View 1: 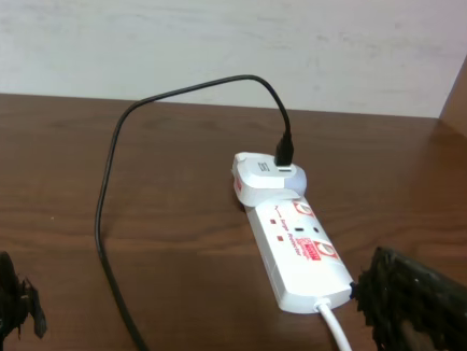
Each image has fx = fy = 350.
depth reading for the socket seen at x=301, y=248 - 30.2 centimeters
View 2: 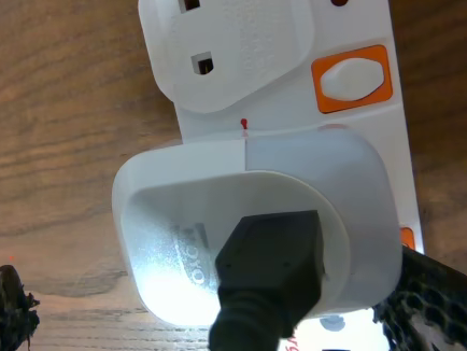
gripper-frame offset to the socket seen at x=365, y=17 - 4.9 centimeters right; 6.6 centimeters up; 2.9 centimeters forward
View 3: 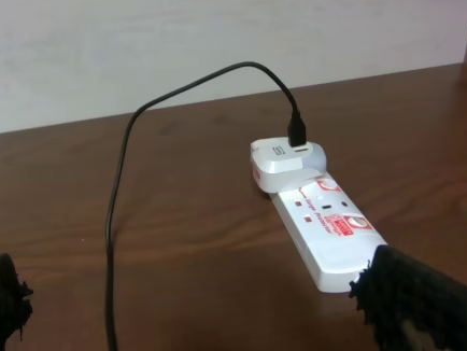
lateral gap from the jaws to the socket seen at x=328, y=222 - 12.1 centimeters right
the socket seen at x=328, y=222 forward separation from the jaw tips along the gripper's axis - 17.6 centimeters
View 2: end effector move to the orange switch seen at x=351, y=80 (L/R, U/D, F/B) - 4.6 centimeters right; 5.0 centimeters up; 2.4 centimeters forward
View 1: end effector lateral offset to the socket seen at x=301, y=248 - 10.0 centimeters right
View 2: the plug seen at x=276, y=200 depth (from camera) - 7.5 centimeters
